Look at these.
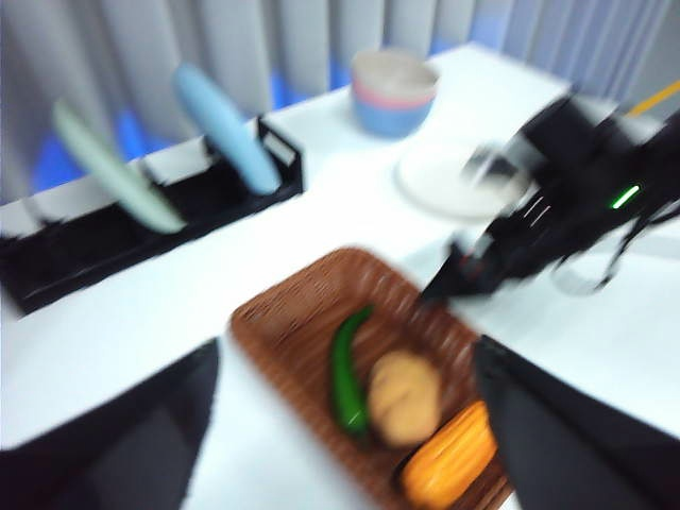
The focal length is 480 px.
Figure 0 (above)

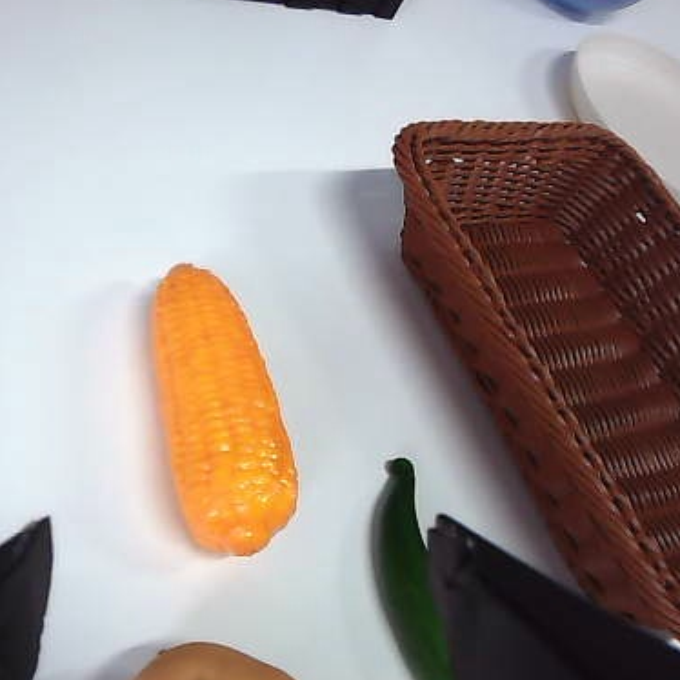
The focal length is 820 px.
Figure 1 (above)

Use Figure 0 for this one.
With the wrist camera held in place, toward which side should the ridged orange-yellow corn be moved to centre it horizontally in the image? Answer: left
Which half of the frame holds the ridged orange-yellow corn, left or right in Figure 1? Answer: left
